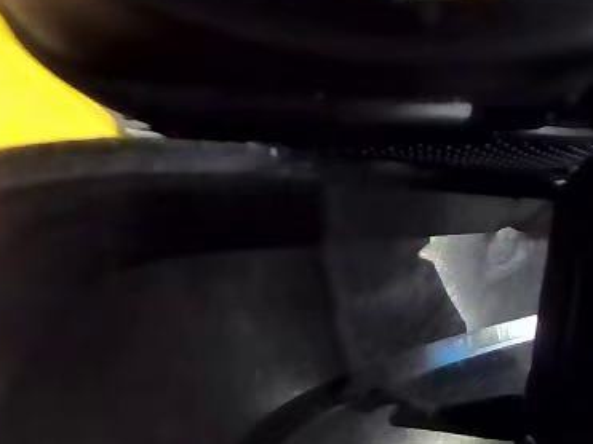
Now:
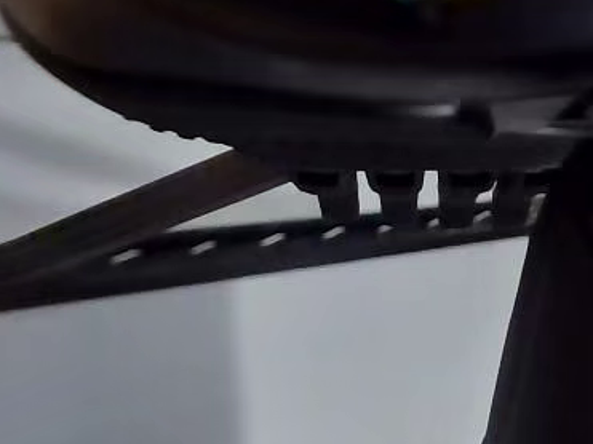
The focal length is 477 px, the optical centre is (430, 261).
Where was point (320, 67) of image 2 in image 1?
on the gripper
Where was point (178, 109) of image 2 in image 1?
on the gripper
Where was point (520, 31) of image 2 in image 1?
on the gripper
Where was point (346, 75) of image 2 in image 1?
on the gripper
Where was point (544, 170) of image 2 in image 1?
on the gripper
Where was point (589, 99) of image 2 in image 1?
on the gripper
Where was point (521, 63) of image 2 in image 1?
on the gripper
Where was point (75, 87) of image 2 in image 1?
on the gripper
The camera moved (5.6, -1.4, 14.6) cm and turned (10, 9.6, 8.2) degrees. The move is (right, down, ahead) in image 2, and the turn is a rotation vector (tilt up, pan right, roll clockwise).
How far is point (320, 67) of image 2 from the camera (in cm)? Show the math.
In image 1: it moves with the camera, so can't triangulate
Depth: about 4.8 cm
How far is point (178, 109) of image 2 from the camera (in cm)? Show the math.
In image 1: it moves with the camera, so can't triangulate
Depth: about 5.7 cm
